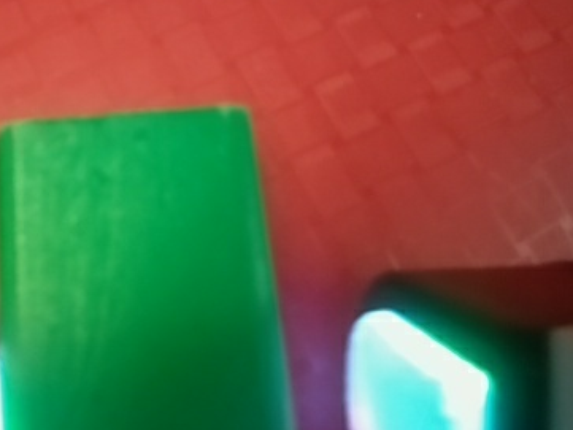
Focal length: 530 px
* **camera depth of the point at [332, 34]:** 82 mm
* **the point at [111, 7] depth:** 75 mm
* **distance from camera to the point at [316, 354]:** 75 mm
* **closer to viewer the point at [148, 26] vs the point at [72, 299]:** the point at [72, 299]
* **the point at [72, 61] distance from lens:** 72 mm
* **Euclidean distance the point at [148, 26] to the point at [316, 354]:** 54 mm
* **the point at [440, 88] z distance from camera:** 85 mm
